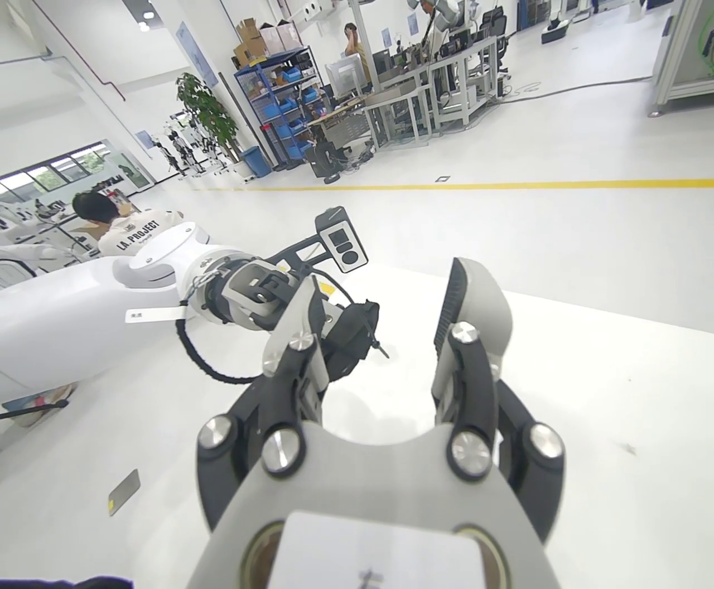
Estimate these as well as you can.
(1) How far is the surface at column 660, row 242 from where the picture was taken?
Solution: 1.19 metres
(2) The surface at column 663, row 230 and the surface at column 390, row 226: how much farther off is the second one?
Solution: 0.92 metres
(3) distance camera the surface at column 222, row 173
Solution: 5.32 metres
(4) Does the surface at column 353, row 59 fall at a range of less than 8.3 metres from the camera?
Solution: yes
